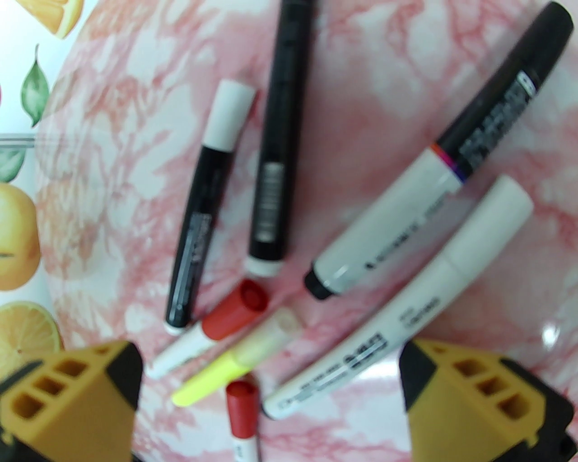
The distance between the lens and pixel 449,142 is 7.4 cm.
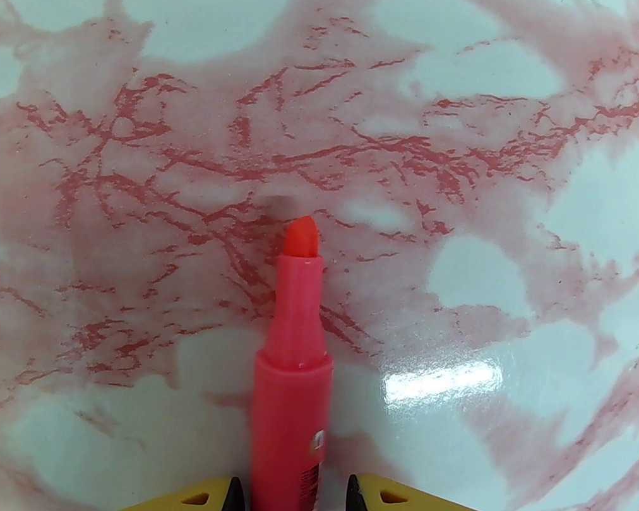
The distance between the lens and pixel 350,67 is 8.1 cm.
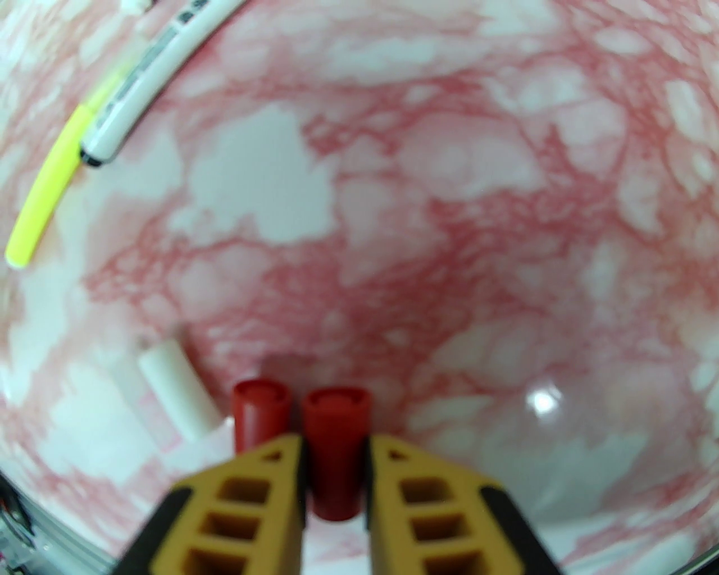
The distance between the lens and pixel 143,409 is 12.1 cm.
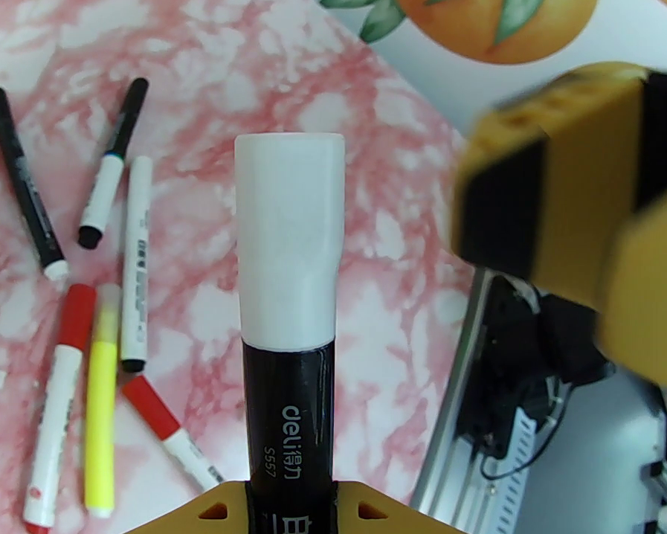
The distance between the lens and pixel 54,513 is 19.9 cm.
